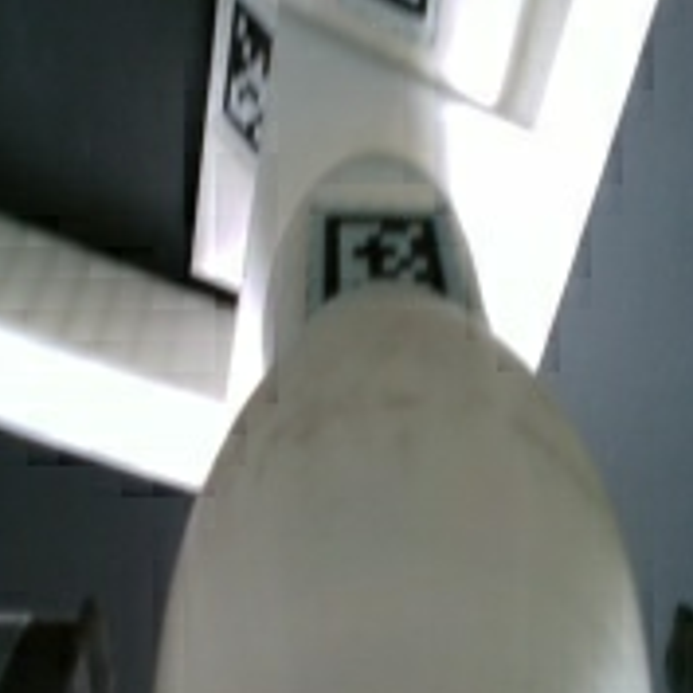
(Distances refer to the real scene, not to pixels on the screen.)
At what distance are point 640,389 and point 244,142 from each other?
154 millimetres

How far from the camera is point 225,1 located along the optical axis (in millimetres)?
164

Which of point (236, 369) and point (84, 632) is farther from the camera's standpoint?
point (236, 369)

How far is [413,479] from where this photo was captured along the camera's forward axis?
6.5 cm

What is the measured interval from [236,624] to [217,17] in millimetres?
126

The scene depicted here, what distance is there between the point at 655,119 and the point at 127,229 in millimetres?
170

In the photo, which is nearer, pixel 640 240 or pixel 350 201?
pixel 350 201

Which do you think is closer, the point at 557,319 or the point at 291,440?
the point at 291,440

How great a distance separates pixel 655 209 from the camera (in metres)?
0.206

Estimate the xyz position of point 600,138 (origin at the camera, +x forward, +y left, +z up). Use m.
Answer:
(0.164, -0.067, 0.031)

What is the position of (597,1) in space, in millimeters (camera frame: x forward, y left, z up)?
(152, -62, 48)

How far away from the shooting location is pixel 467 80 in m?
0.172

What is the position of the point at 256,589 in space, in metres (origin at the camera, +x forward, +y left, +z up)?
(0.062, 0.009, -0.014)

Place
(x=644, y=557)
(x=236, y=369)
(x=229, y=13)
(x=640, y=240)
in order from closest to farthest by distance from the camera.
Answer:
(x=236, y=369) → (x=229, y=13) → (x=640, y=240) → (x=644, y=557)

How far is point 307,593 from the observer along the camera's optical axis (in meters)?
0.061

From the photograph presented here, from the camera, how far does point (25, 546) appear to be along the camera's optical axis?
0.790ft

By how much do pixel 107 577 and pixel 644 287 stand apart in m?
0.211

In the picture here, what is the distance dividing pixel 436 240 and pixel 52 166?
150 mm

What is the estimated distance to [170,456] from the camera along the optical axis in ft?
0.633

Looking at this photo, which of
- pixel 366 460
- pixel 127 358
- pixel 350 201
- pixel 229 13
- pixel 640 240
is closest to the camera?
pixel 366 460

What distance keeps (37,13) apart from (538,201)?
0.477ft

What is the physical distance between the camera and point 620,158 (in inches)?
7.87

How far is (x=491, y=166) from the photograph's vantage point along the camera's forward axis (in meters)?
0.128
